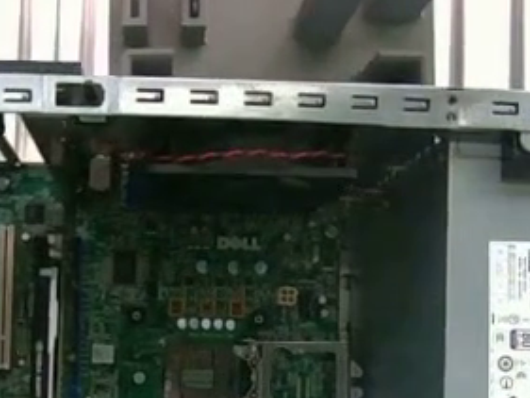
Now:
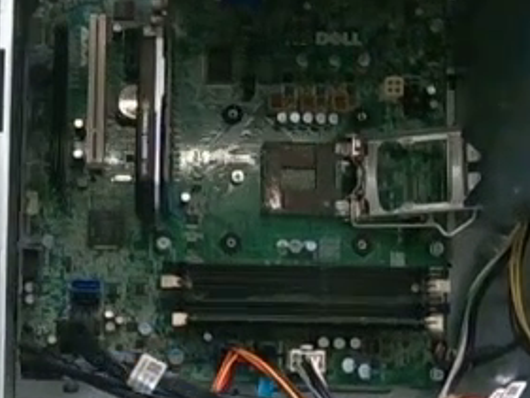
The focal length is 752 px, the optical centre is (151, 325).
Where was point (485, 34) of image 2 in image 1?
[370, 257]
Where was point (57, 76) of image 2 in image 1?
out of view
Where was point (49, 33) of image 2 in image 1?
out of view
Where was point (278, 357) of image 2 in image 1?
out of view
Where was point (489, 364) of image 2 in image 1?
out of view
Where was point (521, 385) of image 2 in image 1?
out of view
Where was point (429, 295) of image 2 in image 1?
out of view
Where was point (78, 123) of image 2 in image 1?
out of view
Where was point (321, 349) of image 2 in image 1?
out of view
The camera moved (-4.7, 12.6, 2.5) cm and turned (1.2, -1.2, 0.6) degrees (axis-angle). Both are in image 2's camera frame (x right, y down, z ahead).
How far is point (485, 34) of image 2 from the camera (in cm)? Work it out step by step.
In image 1: (370, 257)
Lens distortion: small
With the camera's turn undone = (370, 257) rotated by (-1.2, 1.2, -0.6) degrees = (386, 270)
Shift in y = 270 − 34 = 236 px
Pixels from centre = 270 − 325 = -55 px
Depth = (focal length × move down − pixels from centre × move ahead) ÷ shift = (752 × 12.6 − (-55) × 2.5) ÷ 236 = (9475.2 − (-137.5)) ÷ 236 = 9612.7 ÷ 236 = 40.7 cm
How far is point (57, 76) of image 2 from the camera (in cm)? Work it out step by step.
In image 1: out of view, so can't triangulate
Estimated depth ≈ 43.2 cm
